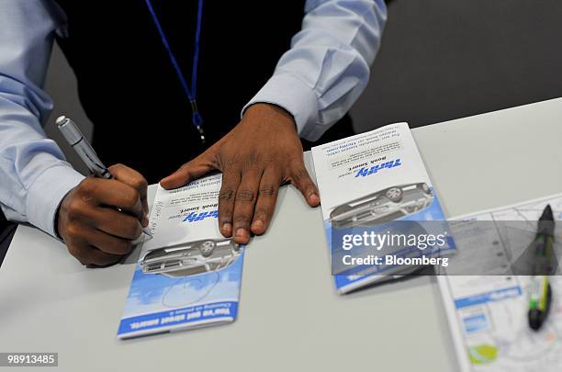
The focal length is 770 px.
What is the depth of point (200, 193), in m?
0.93
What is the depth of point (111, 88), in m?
1.18
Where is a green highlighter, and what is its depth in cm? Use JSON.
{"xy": [542, 271], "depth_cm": 70.6}
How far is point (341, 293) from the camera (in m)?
0.76
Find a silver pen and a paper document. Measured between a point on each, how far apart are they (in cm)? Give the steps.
Silver pen: pixel (85, 152), depth ≈ 82.9 cm
Paper document: pixel (375, 206), depth ≈ 81.9 cm
Gap across the image ≈ 31.5 cm
Depth gap = 82.9 − 81.9 = 1.0 cm
Distance = √(gap across the image² + depth gap²) = √(31.5² + 1.0²) = 31.5 cm
